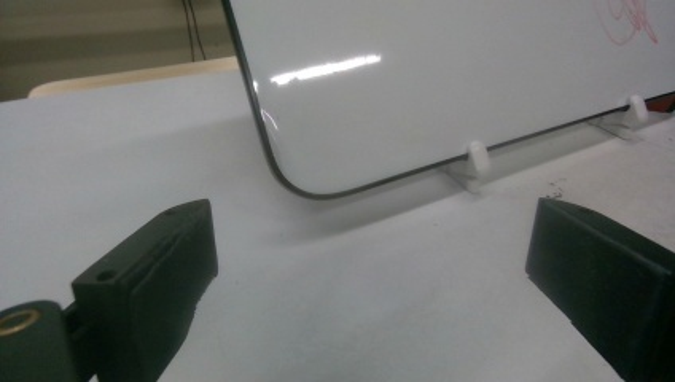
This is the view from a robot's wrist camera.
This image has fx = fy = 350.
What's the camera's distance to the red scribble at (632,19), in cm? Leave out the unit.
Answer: 28.0
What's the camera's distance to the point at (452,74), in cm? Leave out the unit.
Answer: 21.8
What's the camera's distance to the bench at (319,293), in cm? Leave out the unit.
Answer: 18.1
